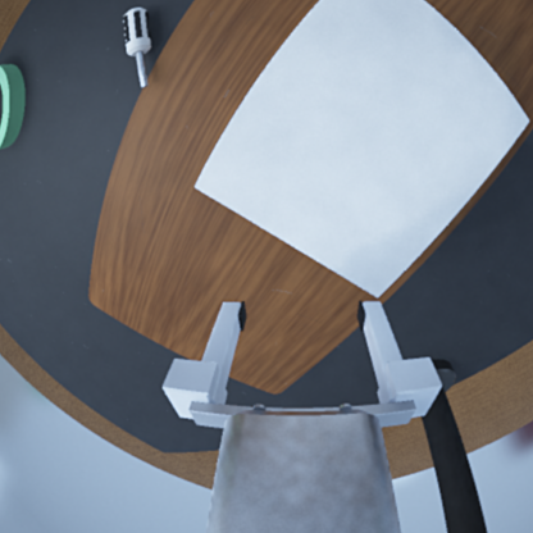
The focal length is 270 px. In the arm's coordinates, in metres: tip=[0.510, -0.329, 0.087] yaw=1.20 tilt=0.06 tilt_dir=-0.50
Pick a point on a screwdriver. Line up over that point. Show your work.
Screwdriver: at (137, 39)
Going straight down, the gripper lands at: (302, 252)
Offset right in the picture ≈ -0.122 m
Offset up in the picture ≈ 0.194 m
Picture right, in the arm's axes = (cos(yaw), sin(yaw)) = (cos(1.20), sin(1.20)) = (0.362, 0.932)
Picture up, in the arm's axes = (-sin(yaw), cos(yaw)) = (-0.932, 0.362)
Move = offset right × picture right + offset up × picture up = -0.122 × (0.362, 0.932) + 0.194 × (-0.932, 0.362) = (-0.225, -0.043) m
New position = tip + move = (0.510, -0.329) + (-0.225, -0.043) = (0.285, -0.372) m
Distance to move = √((-0.225)² + (-0.043)²) = 0.229 m
Lined up before moving (within 0.02 m)? 0.229 ≥ 0.02, so no
